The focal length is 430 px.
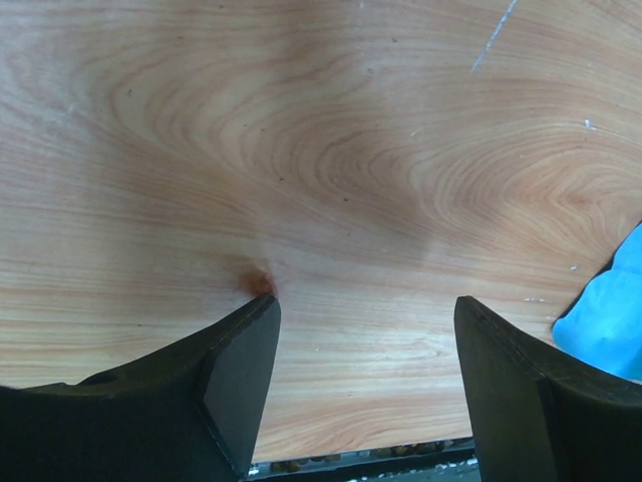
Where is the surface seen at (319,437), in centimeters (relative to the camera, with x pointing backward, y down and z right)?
(-21.9, 9.9, 0.0)

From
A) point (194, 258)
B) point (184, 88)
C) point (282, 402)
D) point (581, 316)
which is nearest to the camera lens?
point (184, 88)

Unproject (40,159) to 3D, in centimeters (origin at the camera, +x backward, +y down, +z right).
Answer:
(-10.9, -1.9, -6.5)

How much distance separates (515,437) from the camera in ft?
0.273

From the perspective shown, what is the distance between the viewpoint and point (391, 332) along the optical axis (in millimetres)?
182

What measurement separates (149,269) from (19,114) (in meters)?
0.051

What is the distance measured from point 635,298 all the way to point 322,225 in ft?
0.632

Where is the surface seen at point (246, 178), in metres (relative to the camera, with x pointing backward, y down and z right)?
(-0.124, -0.017, -0.020)

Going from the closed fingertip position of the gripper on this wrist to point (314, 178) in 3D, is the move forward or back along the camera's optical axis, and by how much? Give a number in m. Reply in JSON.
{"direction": "back", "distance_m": 0.019}

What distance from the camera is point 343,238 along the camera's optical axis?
0.145 metres

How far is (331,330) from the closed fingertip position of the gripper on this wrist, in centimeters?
3.0

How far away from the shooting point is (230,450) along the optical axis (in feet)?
0.330

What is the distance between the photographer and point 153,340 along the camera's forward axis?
0.152 m

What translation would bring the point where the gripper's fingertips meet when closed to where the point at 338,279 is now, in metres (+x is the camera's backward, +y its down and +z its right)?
(-0.007, -0.006, -0.009)

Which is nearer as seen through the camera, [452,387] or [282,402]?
[282,402]

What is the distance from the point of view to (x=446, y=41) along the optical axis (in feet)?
0.371

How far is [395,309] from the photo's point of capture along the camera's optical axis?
174 millimetres

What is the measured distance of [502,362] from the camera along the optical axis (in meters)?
0.092

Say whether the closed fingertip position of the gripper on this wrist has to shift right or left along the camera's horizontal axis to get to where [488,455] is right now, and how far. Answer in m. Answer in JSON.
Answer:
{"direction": "right", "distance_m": 0.026}

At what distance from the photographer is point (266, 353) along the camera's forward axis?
13.3 centimetres

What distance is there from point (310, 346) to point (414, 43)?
0.116m

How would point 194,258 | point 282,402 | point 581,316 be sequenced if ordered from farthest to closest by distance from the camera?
1. point 581,316
2. point 282,402
3. point 194,258

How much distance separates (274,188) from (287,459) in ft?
0.520

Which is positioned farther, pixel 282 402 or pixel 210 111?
pixel 282 402

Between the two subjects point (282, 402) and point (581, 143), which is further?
point (282, 402)

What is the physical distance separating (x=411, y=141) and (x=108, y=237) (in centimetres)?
9.0
